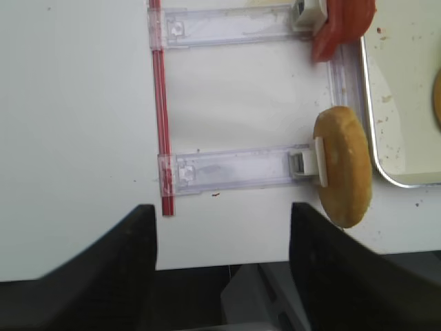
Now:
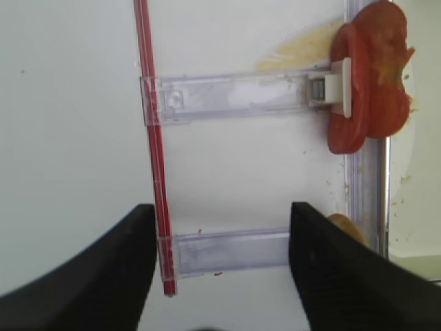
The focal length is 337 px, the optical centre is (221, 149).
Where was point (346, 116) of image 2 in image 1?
[324, 15]
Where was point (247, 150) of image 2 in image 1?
[241, 73]
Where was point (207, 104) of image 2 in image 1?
[205, 33]
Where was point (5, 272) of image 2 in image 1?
[5, 193]
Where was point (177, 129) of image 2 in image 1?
[179, 55]
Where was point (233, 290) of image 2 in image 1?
[231, 212]
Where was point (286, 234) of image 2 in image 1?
[280, 153]
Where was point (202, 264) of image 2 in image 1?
[200, 184]
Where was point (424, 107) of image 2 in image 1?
[393, 35]
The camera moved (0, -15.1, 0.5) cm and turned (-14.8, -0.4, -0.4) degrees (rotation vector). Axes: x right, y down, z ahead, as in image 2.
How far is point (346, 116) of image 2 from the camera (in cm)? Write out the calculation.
Match in image 1: (324, 15)
Lens distortion: small
With the camera's turn undone = (324, 15) rotated by (14.8, 0.4, 0.4) degrees = (344, -100)
Disparity in y = -100 - 116 = -216 px
Pixels from centre = -100 - 149 = -249 px
Depth = (focal length * move down - pixels from centre * move ahead) / disparity = (337 * (-15.1) - (-249) * 0.5) / (-216) = (-5088.7 - (-124.5)) / (-216) = -4964.2 / (-216) = 23.0 cm
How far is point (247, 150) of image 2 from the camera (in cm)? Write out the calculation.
Match in image 1: (241, 73)
Lens distortion: small
With the camera's turn undone = (241, 73) rotated by (14.8, 0.4, 0.4) degrees = (246, -26)
Disparity in y = -26 - 150 = -176 px
Pixels from centre = -26 - 149 = -175 px
Depth = (focal length * move down - pixels from centre * move ahead) / disparity = (337 * (-15.1) - (-175) * 0.5) / (-176) = (-5088.7 - (-87.5)) / (-176) = -5001.2 / (-176) = 28.4 cm
